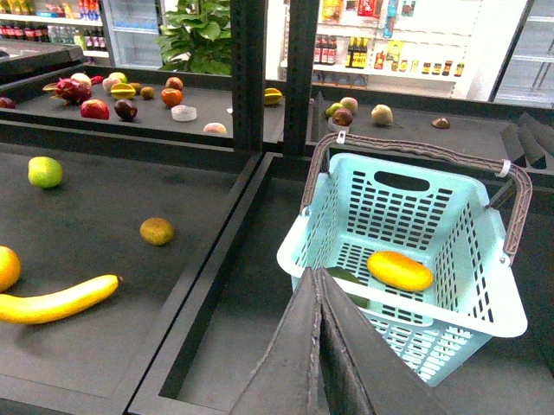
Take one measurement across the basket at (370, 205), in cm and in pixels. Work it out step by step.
True span ≈ 28.7 cm
Edges: (286, 235), (515, 283)
Apparent span = √((515 - 286)² + (283 - 235)²) = 234 px
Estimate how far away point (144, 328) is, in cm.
55.3
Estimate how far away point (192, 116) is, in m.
1.371
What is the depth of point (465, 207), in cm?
62.9
